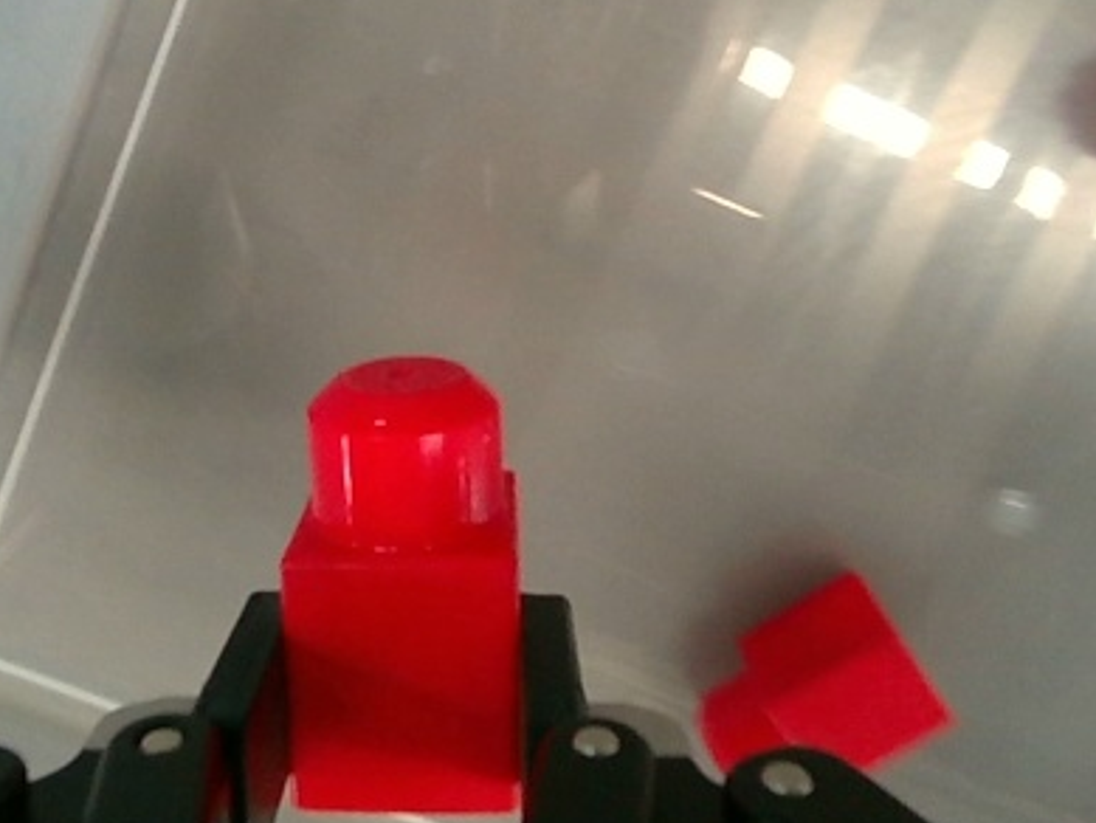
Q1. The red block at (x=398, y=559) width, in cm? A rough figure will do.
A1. 3 centimetres

